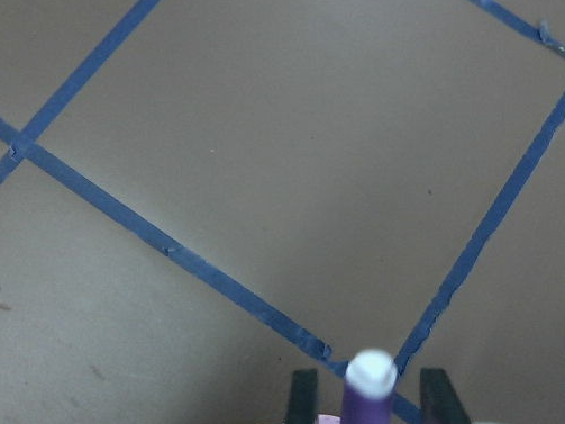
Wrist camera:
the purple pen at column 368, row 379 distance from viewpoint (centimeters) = 16.2
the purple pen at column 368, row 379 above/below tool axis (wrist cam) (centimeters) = 0.6 up
